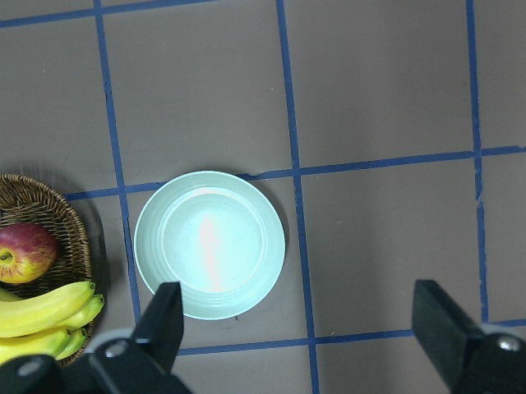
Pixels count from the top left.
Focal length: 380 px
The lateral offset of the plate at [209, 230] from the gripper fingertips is 101 millimetres left.
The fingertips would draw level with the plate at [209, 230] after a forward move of 346 millimetres.
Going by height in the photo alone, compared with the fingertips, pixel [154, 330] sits lower.
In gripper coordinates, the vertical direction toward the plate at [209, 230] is down.
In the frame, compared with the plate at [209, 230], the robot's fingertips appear lower.
